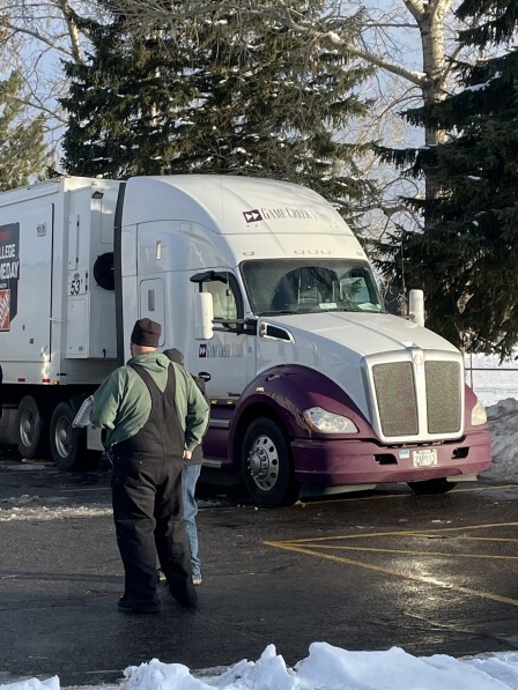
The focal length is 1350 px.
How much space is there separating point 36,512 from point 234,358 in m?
2.84

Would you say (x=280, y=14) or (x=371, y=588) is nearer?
(x=371, y=588)

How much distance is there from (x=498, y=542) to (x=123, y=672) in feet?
17.4

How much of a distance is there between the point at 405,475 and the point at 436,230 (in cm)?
559

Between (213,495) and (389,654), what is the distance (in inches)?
367

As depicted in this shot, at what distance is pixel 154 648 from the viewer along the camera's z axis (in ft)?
24.7

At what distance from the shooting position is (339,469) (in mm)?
13438

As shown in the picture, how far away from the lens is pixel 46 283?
1846 cm

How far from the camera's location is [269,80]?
89.9ft

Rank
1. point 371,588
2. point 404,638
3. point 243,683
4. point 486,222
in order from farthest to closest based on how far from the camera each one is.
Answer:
point 486,222
point 371,588
point 404,638
point 243,683

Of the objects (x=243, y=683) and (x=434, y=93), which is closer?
(x=243, y=683)

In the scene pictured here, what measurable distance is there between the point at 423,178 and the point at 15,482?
8.09m

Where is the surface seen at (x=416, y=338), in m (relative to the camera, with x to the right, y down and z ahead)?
(1.68, -0.08, 14.52)

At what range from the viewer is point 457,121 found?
64.8 ft

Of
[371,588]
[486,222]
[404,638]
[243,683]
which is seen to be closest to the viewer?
[243,683]

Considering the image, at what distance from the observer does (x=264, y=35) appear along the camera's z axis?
2686cm

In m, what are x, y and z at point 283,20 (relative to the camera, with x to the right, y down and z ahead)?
(0.45, -5.92, 24.57)

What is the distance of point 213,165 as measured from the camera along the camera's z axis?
27.9m

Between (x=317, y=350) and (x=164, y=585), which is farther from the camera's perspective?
(x=317, y=350)

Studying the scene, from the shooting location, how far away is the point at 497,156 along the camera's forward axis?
61.3ft

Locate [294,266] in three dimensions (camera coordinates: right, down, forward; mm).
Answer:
(405, -909, 15617)

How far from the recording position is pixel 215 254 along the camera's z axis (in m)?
15.6

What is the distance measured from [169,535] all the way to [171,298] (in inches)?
304
